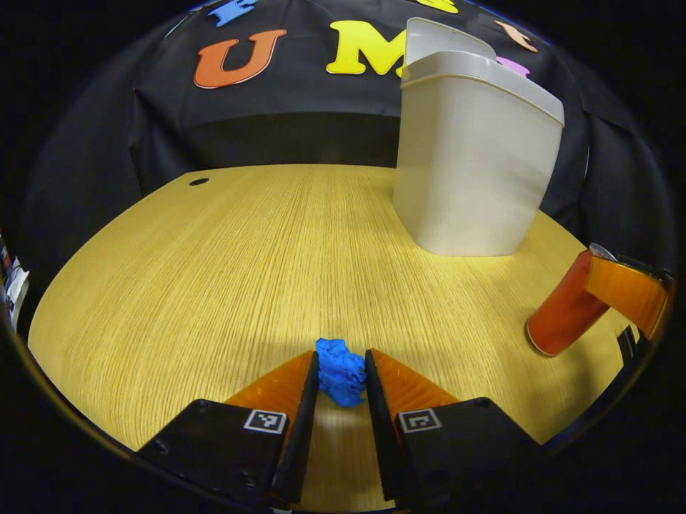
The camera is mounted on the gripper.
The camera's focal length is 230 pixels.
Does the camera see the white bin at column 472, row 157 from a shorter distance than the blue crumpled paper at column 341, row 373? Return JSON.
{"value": false}

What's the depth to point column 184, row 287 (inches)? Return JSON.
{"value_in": 7.2}

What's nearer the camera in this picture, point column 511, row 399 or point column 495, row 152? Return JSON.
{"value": "point column 511, row 399"}

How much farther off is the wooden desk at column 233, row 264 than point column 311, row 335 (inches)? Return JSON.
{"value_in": 2.3}

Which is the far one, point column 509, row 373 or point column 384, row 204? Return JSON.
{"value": "point column 384, row 204"}

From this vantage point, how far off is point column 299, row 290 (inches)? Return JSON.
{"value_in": 7.6}

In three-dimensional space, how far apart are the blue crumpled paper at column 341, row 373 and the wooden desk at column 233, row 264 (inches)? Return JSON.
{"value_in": 6.3}

